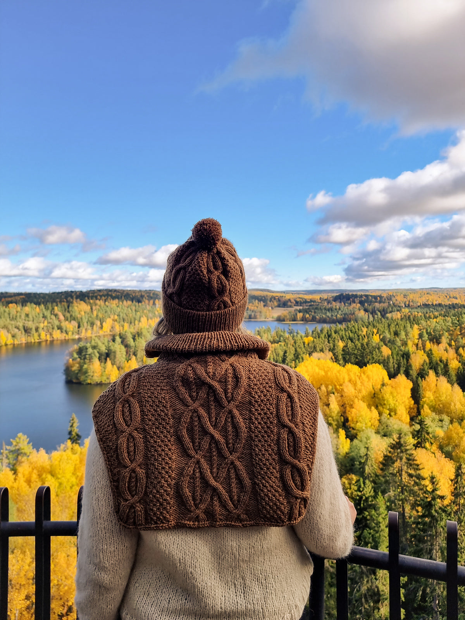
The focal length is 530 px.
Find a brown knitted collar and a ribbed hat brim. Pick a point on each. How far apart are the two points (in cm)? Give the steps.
Brown knitted collar: pixel (207, 343), depth ≈ 112.1 cm
Ribbed hat brim: pixel (202, 318), depth ≈ 116.2 cm
Gap across the image ≈ 5.4 cm
Depth gap = 116.2 - 112.1 = 4.1 cm
Distance = √(gap across the image² + depth gap²) = √(5.4² + 4.1²) = 6.8 cm
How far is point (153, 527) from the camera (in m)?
1.056
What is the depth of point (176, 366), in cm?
111.8
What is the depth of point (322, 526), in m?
1.125
